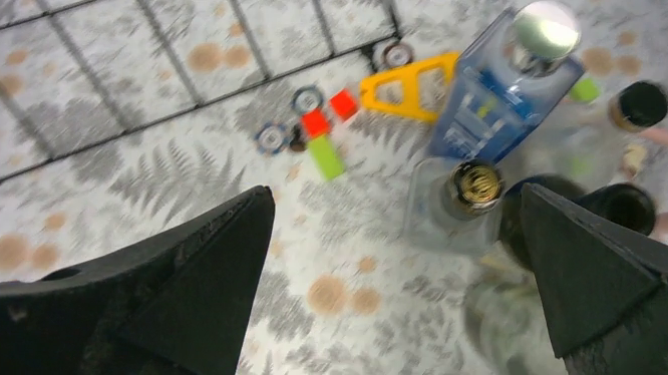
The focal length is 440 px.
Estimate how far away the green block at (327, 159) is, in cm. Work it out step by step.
Real size ~ 5.0 cm
Opposite edges: (315, 138), (337, 176)
Size in pixels = sqrt((337 - 315)**2 + (176 - 138)**2) = 44 px
Depth = focal length * real size / size in pixels = 440 * 5.0 / 44 = 50.0 cm
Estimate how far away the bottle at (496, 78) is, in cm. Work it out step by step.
Real size ~ 6.0 cm
Opposite edges: (464, 50), (542, 119)
Size in pixels = sqrt((542 - 464)**2 + (119 - 50)**2) = 104 px
Depth = focal length * real size / size in pixels = 440 * 6.0 / 104 = 25.4 cm
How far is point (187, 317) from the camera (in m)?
0.090
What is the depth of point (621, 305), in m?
0.082
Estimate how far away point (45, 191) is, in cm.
49.6
